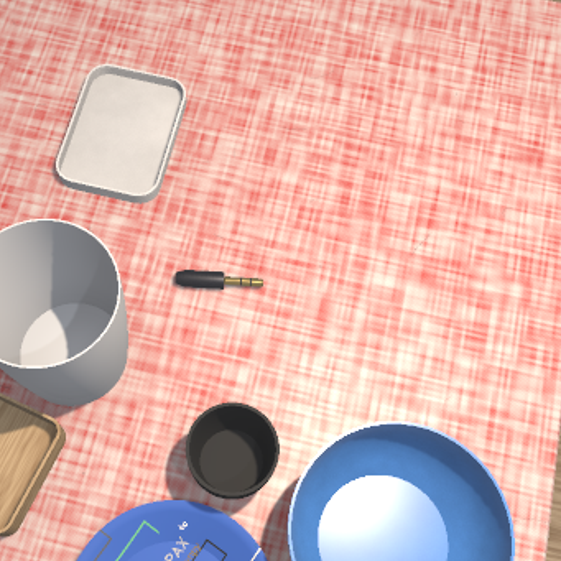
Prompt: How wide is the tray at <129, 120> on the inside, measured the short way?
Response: 8 centimetres

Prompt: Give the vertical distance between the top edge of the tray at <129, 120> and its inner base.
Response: 1 centimetre

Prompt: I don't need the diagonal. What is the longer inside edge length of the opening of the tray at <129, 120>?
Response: 11 centimetres

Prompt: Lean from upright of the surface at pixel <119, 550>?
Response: 59°

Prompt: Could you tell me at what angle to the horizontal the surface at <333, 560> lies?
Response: 1°

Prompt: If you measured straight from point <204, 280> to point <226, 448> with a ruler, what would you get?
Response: 13 centimetres

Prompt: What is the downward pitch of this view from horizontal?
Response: 67°

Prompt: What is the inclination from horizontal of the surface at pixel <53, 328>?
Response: 0°

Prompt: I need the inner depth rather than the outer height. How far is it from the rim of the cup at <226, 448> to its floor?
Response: 5 centimetres

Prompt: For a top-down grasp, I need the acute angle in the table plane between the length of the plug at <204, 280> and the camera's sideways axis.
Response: 2°

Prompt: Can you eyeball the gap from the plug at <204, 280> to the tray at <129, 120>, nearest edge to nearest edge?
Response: 7 centimetres

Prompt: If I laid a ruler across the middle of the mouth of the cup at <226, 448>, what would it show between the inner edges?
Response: 6 centimetres

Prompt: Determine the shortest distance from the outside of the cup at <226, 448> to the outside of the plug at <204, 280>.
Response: 10 centimetres

